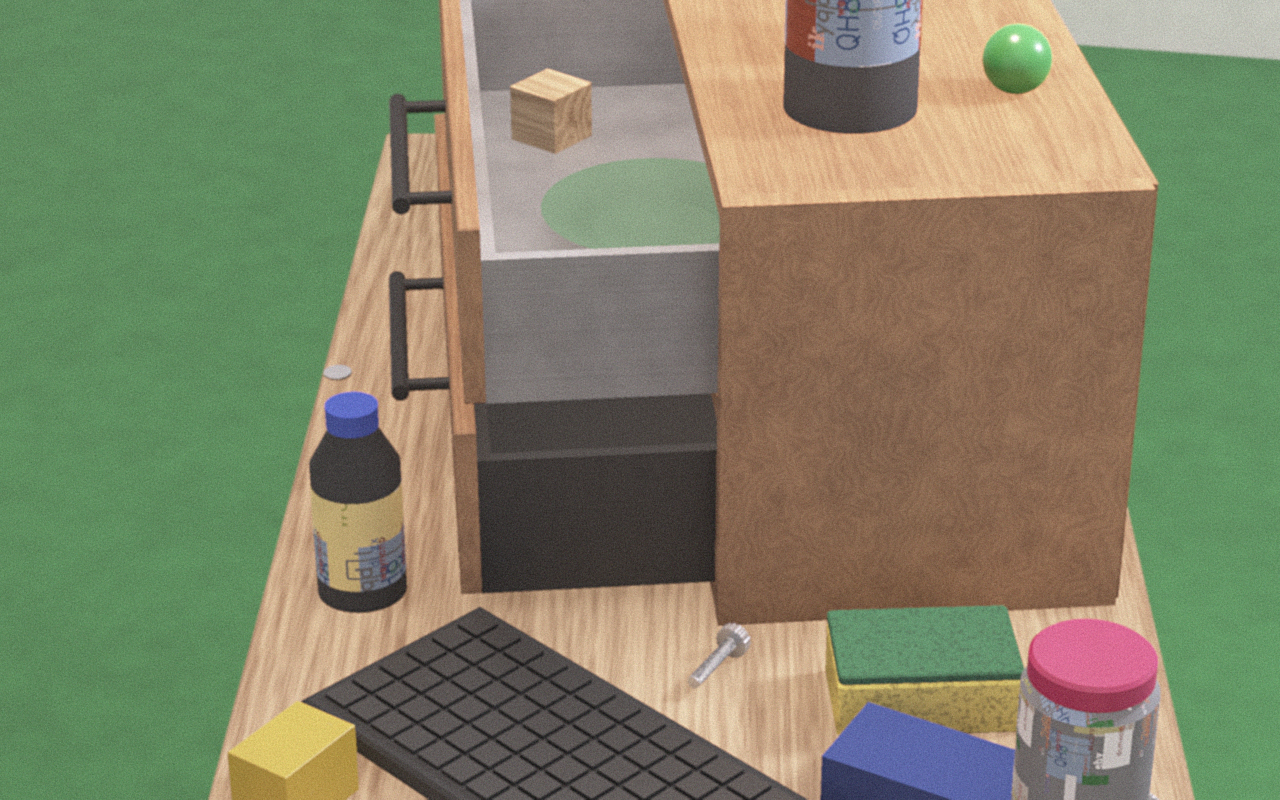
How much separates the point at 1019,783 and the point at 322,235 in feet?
9.19

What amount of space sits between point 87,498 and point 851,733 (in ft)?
6.93

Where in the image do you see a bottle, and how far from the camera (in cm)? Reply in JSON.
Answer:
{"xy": [357, 509], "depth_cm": 157.7}

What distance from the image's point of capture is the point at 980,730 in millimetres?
1505

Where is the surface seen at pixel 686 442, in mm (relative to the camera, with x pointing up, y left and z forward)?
(-26, -29, 1744)

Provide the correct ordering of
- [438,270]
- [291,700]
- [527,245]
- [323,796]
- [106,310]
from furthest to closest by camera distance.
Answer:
[106,310] → [438,270] → [527,245] → [291,700] → [323,796]

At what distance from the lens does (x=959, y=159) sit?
4.990ft

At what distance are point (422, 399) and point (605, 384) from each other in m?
0.31

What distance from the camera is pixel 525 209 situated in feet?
5.74

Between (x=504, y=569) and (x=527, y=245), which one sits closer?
(x=504, y=569)

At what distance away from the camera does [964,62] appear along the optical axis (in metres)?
1.64

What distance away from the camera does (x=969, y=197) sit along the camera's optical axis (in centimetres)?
147.9

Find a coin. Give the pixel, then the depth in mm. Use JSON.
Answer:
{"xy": [337, 372], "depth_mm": 1857}

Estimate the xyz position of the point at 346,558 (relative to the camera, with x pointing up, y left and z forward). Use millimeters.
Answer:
(-90, 167, 1593)

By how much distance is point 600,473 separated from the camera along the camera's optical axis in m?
1.57

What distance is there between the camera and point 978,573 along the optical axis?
1.60m

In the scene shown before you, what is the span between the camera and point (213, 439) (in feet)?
11.63

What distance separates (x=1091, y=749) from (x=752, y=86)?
0.47 m

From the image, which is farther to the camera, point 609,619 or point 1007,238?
point 609,619
